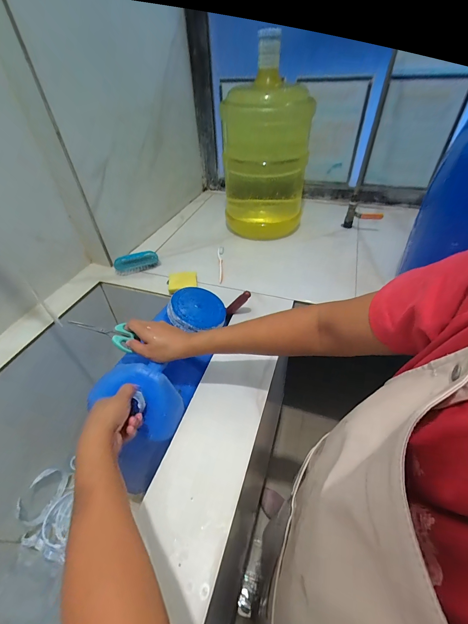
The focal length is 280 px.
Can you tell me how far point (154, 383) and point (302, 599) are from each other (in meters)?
0.312

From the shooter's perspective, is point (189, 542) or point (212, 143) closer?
point (189, 542)

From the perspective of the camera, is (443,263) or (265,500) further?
(265,500)

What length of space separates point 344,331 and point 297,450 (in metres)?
1.111

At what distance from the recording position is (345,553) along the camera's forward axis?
19.2cm

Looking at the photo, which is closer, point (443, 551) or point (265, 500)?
point (443, 551)

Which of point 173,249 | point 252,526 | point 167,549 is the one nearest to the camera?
point 167,549

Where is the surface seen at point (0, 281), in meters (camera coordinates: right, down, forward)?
(-0.510, -0.066, 0.604)

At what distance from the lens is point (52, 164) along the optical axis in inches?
24.74

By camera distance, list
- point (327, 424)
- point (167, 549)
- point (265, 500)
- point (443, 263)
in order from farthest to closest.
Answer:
point (327, 424) → point (265, 500) → point (167, 549) → point (443, 263)

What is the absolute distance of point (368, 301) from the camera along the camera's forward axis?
1.073 ft

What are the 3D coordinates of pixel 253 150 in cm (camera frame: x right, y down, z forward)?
(6.5, -53.7, 92.0)

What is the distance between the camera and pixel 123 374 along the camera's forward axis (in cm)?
46.1

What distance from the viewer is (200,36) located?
2.677 feet

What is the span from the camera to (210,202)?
1.072m

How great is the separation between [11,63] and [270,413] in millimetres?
1413

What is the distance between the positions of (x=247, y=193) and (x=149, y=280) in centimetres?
46.6

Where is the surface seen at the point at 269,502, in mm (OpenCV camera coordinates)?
(143, 760, 1106)

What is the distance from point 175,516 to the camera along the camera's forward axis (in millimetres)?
379

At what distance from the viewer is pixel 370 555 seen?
0.164 meters

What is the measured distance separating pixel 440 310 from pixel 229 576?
1104 millimetres

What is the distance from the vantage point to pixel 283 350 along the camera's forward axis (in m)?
0.409

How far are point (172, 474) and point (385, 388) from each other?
32.7 centimetres
